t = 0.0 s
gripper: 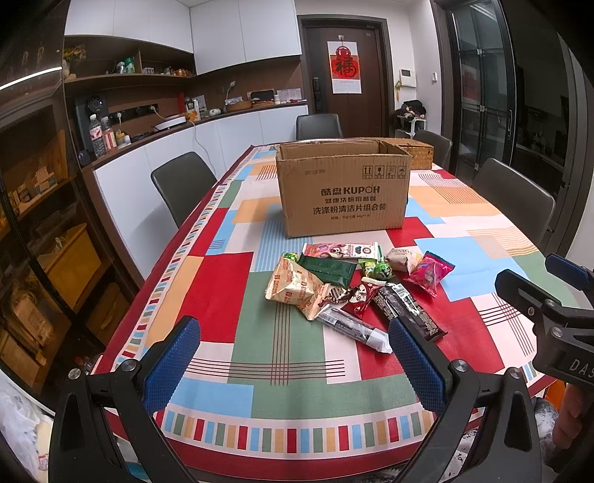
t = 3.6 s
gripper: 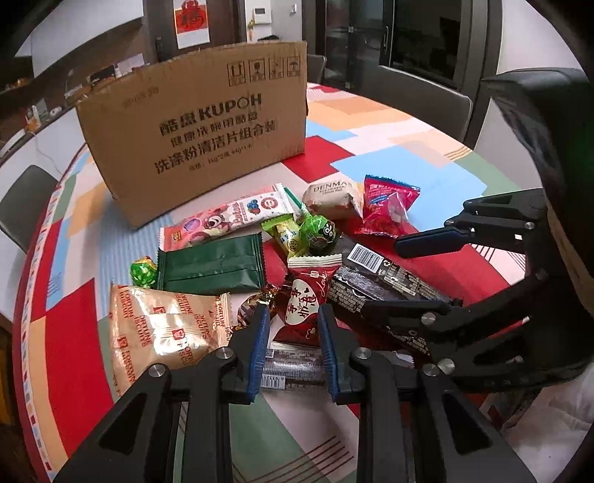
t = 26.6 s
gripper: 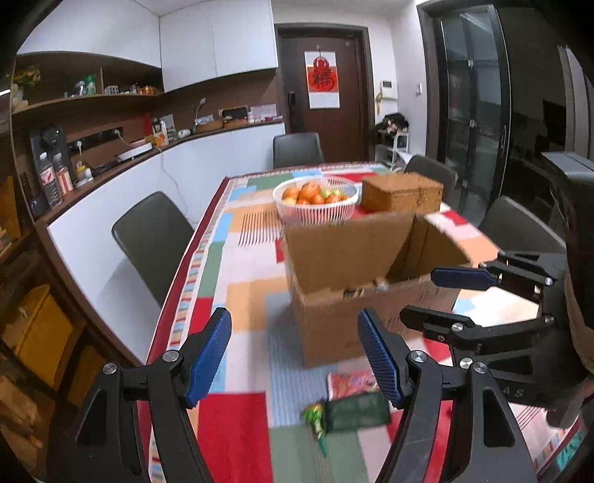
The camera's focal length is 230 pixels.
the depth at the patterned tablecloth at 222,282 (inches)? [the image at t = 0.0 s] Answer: That's 13.9 in.
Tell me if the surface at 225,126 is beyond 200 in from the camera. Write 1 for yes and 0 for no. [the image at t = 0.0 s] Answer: 0
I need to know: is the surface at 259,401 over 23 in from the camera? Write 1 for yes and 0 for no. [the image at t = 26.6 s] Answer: 0
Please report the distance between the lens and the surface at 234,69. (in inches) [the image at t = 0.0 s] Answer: 67.0 in, roughly.
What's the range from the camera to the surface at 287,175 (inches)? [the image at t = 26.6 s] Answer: The surface at 287,175 sits about 42.0 in away.
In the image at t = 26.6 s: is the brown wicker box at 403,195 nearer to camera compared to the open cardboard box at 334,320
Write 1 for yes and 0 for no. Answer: 0
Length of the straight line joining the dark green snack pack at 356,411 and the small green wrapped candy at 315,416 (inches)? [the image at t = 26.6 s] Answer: Best guess: 2.2 in.
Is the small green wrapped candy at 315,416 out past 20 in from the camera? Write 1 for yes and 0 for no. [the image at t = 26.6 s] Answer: 0
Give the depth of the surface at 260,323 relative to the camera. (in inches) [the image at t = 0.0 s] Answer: 11.2 in, roughly.
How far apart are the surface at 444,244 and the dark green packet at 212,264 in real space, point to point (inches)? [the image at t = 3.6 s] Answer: roughly 6.6 in
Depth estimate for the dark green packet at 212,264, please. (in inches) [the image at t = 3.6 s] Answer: The dark green packet at 212,264 sits about 6.5 in away.
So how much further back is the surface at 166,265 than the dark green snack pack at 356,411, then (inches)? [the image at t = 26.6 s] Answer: That's about 20.8 in.
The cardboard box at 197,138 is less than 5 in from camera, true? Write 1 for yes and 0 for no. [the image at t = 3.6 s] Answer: 0
